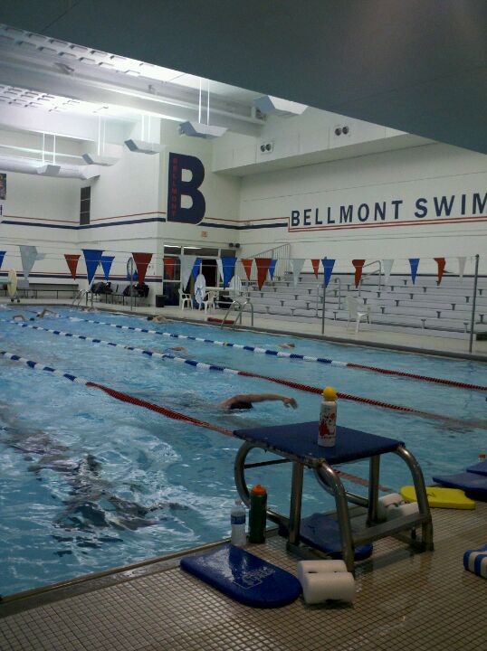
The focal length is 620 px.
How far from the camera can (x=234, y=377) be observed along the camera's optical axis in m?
8.27

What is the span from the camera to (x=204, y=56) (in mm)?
5477

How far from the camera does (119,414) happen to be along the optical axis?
6.05m

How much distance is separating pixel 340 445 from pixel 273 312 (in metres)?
15.6

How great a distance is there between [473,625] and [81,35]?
490cm

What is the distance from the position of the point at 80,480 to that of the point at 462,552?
2.46 metres

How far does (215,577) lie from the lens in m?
2.45

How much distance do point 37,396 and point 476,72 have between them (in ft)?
17.9

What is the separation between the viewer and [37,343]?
11086mm

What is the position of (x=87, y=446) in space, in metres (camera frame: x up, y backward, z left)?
(-0.97, -4.98, 1.25)

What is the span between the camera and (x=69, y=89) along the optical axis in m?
15.9

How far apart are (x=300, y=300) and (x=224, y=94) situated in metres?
6.48

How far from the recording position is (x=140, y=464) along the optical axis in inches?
181

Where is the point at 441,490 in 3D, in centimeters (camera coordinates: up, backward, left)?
(-93, -351, -112)

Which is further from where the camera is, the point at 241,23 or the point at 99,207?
the point at 99,207

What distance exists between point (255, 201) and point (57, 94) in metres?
8.57

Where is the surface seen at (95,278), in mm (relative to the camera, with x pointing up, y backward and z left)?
(1892, -25250, 6008)

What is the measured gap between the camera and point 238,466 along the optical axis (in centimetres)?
299

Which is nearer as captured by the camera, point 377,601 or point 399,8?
point 377,601

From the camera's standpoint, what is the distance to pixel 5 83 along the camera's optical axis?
1506 cm

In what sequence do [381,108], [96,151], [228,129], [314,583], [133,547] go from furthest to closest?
[96,151]
[228,129]
[381,108]
[133,547]
[314,583]

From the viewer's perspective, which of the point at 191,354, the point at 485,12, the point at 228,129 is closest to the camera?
the point at 485,12

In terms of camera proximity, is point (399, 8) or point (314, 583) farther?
point (399, 8)
